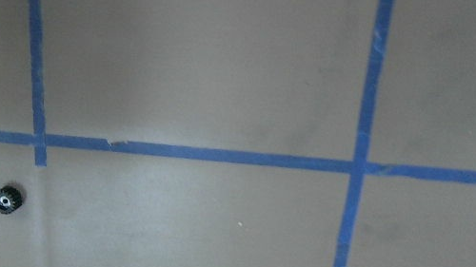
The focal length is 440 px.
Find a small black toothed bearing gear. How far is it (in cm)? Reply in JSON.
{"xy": [8, 198], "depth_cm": 35.7}
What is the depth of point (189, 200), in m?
0.35
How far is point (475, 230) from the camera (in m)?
0.33
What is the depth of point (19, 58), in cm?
33.3
